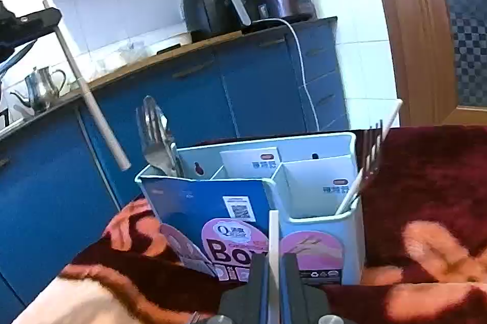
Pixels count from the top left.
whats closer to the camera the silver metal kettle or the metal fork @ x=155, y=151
The metal fork.

